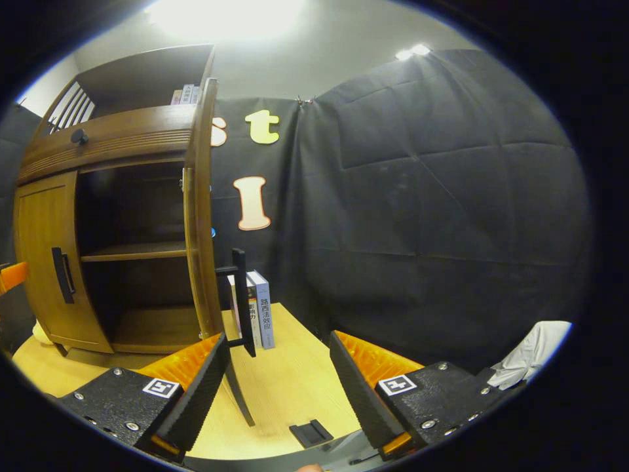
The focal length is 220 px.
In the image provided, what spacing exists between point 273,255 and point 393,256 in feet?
2.46

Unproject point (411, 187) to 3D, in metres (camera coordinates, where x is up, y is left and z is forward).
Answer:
(0.171, -0.311, 0.595)

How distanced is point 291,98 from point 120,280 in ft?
5.12

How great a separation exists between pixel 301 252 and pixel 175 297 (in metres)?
0.64

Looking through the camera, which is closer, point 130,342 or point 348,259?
point 130,342

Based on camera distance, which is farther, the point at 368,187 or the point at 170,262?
the point at 368,187

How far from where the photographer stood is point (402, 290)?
24.12 inches

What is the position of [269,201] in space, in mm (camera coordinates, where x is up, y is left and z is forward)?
(226, 254, 1169)

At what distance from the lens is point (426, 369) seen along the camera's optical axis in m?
0.07

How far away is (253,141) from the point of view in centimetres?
110.0

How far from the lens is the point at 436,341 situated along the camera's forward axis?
495 millimetres

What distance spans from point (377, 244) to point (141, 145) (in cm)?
74.6

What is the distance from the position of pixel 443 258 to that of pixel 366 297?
32.4 centimetres

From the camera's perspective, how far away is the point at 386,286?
2.160 ft

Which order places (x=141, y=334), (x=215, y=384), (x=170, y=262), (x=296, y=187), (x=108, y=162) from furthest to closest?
(x=296, y=187) → (x=170, y=262) → (x=141, y=334) → (x=108, y=162) → (x=215, y=384)

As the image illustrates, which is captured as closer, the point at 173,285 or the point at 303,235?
the point at 173,285

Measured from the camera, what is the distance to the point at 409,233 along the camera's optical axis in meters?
0.61

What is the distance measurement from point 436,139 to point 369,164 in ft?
0.94

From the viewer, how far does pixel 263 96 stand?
1096mm

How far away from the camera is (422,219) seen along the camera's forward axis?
57.2 centimetres

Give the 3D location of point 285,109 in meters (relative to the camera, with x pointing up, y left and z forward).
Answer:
(0.946, 0.145, 1.145)

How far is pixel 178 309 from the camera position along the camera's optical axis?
0.58 m

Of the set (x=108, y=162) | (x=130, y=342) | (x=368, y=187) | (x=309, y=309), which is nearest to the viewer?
(x=108, y=162)
